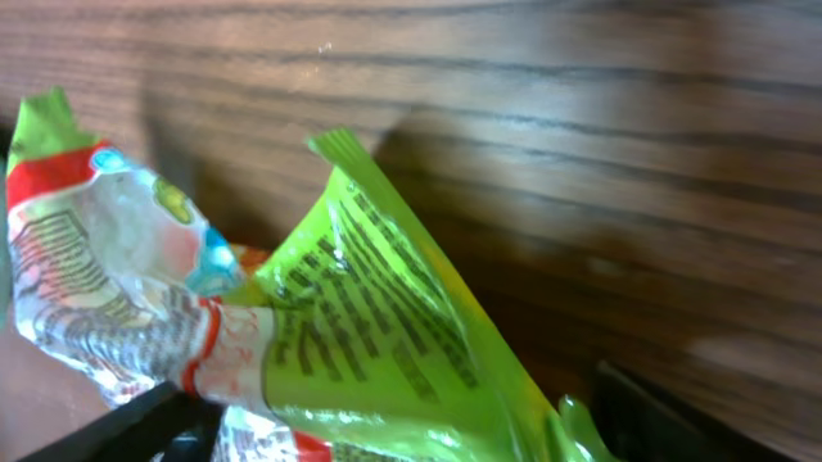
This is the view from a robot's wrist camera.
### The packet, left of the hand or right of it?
Left for the packet.

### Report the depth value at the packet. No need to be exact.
8 cm, roughly.

